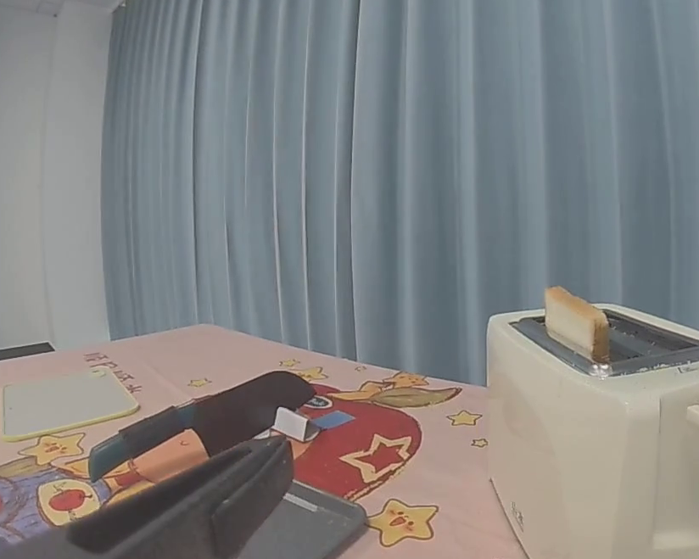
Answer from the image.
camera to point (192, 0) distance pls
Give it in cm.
231.8 cm
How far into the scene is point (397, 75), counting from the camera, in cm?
132.3 cm
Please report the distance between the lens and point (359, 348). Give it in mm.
1438 mm
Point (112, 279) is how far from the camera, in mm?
3587 mm
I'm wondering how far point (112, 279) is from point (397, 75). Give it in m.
3.128 m
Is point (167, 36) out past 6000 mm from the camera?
no
